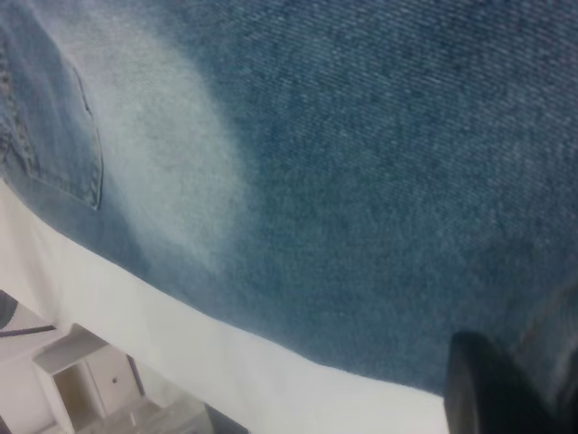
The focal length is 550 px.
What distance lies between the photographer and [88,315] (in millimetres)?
433

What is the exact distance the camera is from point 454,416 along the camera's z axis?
12.0 centimetres

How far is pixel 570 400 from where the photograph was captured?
95 mm

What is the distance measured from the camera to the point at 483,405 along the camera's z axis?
0.09m
